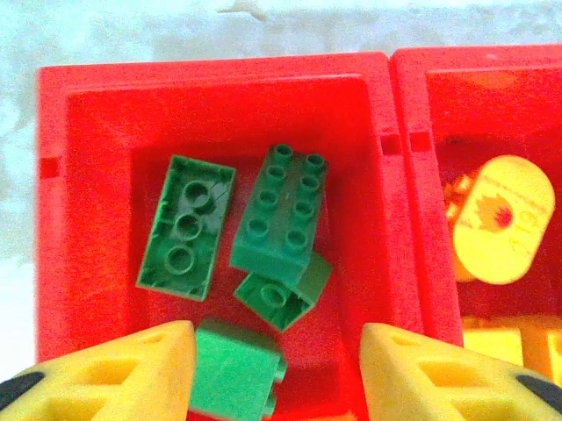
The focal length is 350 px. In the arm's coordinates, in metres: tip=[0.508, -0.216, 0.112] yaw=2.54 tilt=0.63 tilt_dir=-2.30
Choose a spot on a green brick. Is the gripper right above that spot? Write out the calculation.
Green brick: at (241, 363)
Where the gripper would land: (262, 310)
Offset right in the picture: about -0.009 m
Offset up in the picture: about -0.020 m
Picture right, in the arm's axes = (cos(yaw), sin(yaw)) = (cos(2.54), sin(2.54)) = (-0.824, 0.566)
Picture up, in the arm's axes = (-sin(yaw), cos(yaw)) = (-0.566, -0.824)
Move = offset right * picture right + offset up * picture up = -0.009 * (-0.824, 0.566) + (-0.020) * (-0.566, -0.824) = (0.019, 0.011) m
Target = tip + move = (0.508, -0.216) + (0.019, 0.011) = (0.527, -0.205) m
Length of the move = sqrt(0.019^2 + 0.011^2) = 0.022 m
Lined up (within 0.02 m)? 0.022 >= 0.02, so no
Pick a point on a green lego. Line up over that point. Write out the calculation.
Green lego: at (178, 262)
Where the gripper would land: (262, 310)
Offset right in the picture: about -0.040 m
Offset up in the picture: about 0.022 m
Picture right, in the arm's axes = (cos(yaw), sin(yaw)) = (cos(2.54), sin(2.54)) = (-0.824, 0.566)
Picture up, in the arm's axes = (-sin(yaw), cos(yaw)) = (-0.566, -0.824)
Move = offset right * picture right + offset up * picture up = -0.040 * (-0.824, 0.566) + 0.022 * (-0.566, -0.824) = (0.021, -0.041) m
Target = tip + move = (0.508, -0.216) + (0.021, -0.041) = (0.529, -0.257) m
Length of the move = sqrt(0.021^2 + (-0.041)^2) = 0.046 m
Lined up before the move (within 0.02 m)? 0.046 >= 0.02, so no
